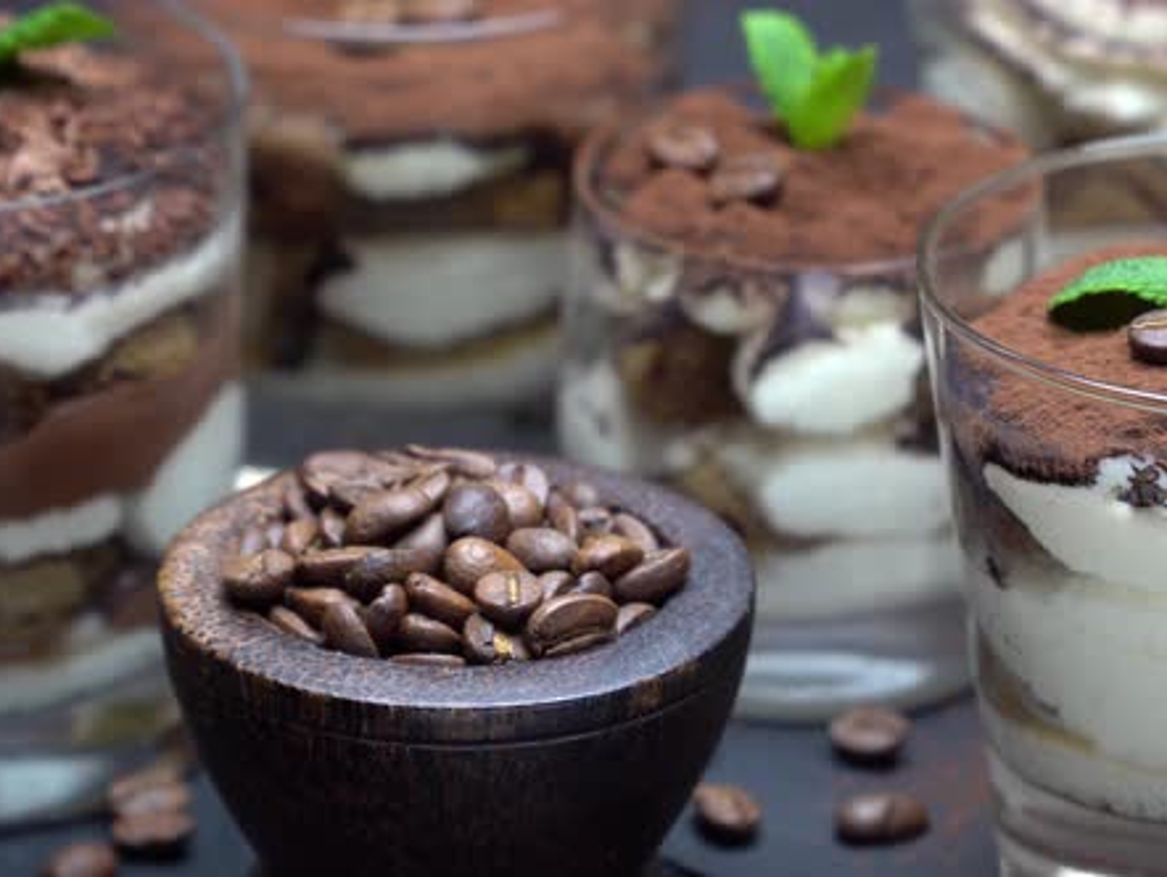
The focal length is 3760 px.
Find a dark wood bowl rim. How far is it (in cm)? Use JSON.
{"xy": [471, 690], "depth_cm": 46.4}
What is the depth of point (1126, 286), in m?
0.49
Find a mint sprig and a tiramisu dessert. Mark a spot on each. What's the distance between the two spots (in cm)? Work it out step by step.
Mint sprig: pixel (806, 77), depth: about 57.4 cm
Tiramisu dessert: pixel (782, 347), depth: about 53.6 cm
Gap across the image: about 4.2 cm
Depth gap = 57.4 - 53.6 = 3.8 cm
Straight-line distance = sqrt(gap across the image^2 + depth gap^2) = sqrt(4.2^2 + 3.8^2) = 5.7 cm
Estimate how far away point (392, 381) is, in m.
0.62
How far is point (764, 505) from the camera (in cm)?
54.4
